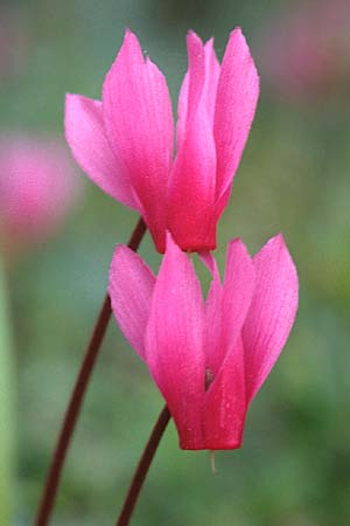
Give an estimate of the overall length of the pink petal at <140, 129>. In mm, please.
21 mm
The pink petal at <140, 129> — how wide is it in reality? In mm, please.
6 mm
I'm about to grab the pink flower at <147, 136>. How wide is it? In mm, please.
17 mm
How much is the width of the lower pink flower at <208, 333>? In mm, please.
18 mm
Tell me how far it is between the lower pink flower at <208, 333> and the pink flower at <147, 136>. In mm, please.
19 mm
